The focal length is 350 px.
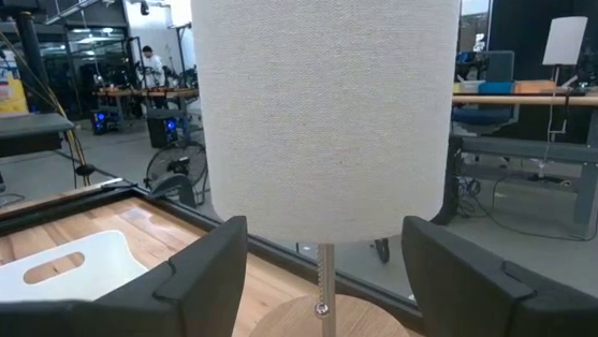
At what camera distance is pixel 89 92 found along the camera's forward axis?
4.600 metres

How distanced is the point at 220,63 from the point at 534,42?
311.1cm

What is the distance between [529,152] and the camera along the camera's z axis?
74.57 inches

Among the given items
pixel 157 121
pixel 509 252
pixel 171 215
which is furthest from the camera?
pixel 157 121

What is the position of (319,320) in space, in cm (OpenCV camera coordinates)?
(1.9, 14.4, 32.8)

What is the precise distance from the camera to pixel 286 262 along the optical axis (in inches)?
18.11

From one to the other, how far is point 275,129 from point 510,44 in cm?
308.9

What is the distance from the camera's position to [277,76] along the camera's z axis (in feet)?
0.584

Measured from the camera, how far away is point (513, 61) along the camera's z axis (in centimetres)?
240.4

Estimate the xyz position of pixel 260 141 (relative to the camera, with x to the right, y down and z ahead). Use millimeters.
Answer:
(-21, -15, 189)

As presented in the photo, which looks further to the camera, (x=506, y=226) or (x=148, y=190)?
(x=506, y=226)

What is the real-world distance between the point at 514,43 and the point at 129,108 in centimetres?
453.2

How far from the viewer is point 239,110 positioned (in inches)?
7.39

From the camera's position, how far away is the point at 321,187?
0.621ft

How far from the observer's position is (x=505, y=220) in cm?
211.2

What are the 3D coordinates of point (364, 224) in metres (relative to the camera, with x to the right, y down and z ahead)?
(0.036, 0.031, 0.192)

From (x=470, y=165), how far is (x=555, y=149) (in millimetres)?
877

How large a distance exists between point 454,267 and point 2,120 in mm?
1264

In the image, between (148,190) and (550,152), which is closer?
(148,190)

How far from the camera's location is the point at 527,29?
2578 mm

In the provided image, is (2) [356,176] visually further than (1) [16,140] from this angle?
No

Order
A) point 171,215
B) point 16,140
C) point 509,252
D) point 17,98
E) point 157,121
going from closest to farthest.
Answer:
point 171,215 → point 16,140 → point 17,98 → point 509,252 → point 157,121

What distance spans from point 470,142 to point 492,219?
513mm
